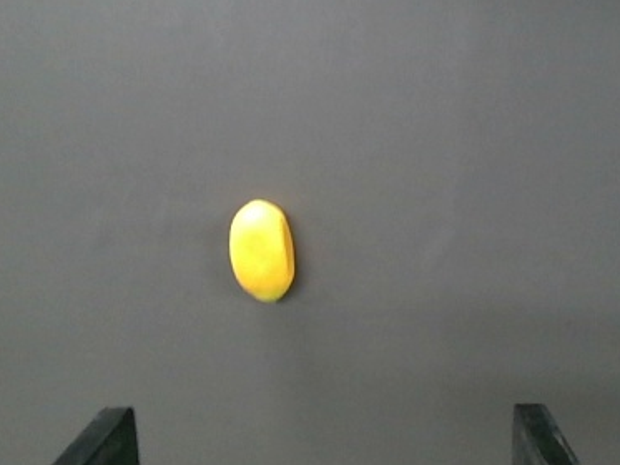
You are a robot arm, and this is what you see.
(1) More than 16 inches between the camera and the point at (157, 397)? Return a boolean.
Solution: True
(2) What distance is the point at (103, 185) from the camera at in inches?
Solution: Roughly 22.9 inches.
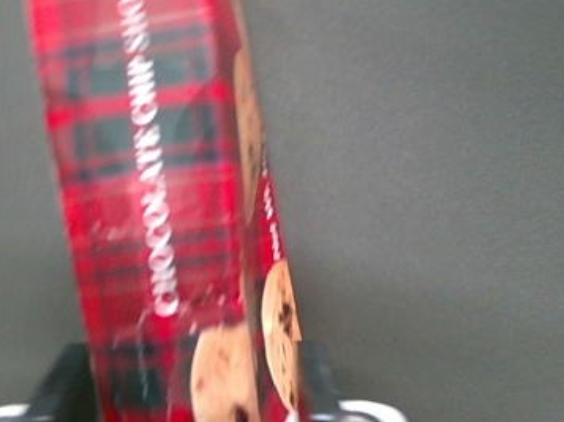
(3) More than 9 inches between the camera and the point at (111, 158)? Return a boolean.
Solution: False
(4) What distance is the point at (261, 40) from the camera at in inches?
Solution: Roughly 8.2 inches.
